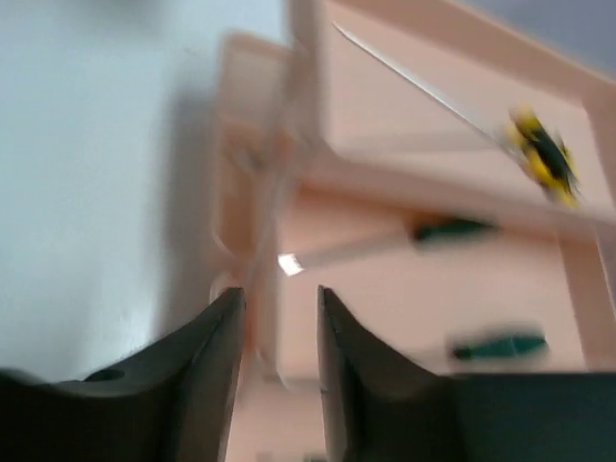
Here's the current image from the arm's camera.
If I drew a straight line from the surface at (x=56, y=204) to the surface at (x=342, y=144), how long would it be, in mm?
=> 262mm
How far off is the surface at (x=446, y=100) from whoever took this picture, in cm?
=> It's roughly 36.2cm from the lens.
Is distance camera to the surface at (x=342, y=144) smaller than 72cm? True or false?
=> True
